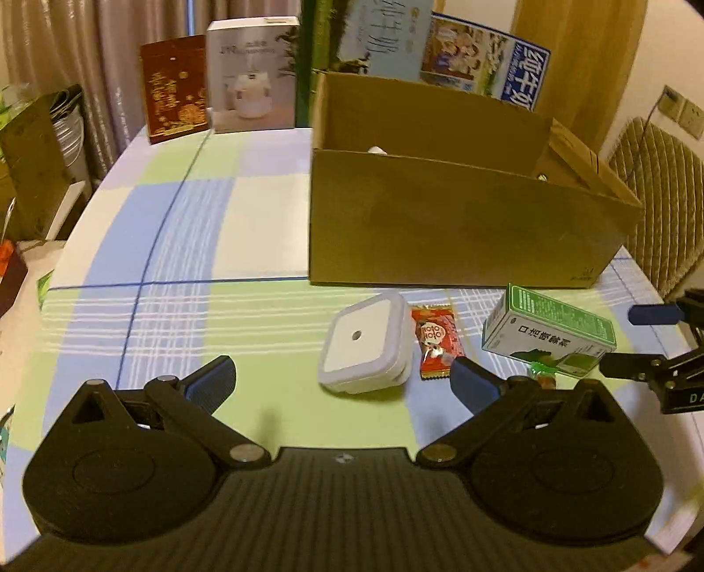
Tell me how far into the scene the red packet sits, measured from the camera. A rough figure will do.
The depth of the red packet is 42 cm.
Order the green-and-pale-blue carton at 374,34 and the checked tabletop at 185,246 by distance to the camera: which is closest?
Of the green-and-pale-blue carton at 374,34 and the checked tabletop, the one in front from the camera's view is the checked tabletop.
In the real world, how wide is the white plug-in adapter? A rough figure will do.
To grasp the white plug-in adapter, the gripper must open about 6 cm.
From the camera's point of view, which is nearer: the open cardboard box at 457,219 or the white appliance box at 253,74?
Of the open cardboard box at 457,219 and the white appliance box at 253,74, the one in front from the camera's view is the open cardboard box.
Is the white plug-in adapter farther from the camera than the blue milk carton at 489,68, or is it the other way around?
In this photo, of the white plug-in adapter and the blue milk carton at 489,68, the more distant one is the blue milk carton.
